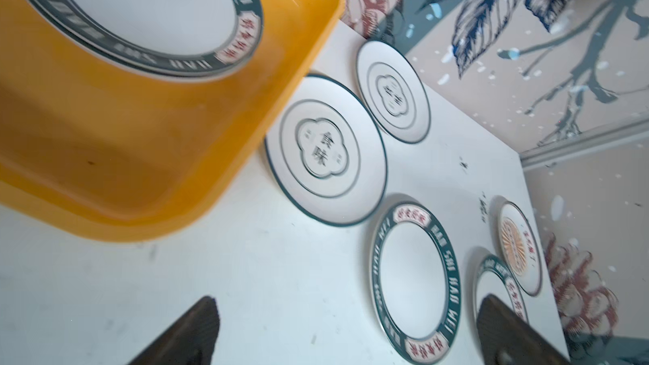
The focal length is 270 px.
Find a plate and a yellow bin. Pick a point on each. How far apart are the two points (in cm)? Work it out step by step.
Plate: pixel (392, 89), depth: about 47.1 cm
Yellow bin: pixel (113, 130), depth: about 20.6 cm
Gap in the image plane: about 27.1 cm
Depth gap = 47.1 - 20.6 = 26.5 cm
Total distance = sqrt(gap in the image plane^2 + depth gap^2) = sqrt(27.1^2 + 26.5^2) = 37.9 cm
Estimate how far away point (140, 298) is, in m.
0.189
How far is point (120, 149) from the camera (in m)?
0.205
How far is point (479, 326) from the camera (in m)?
0.094
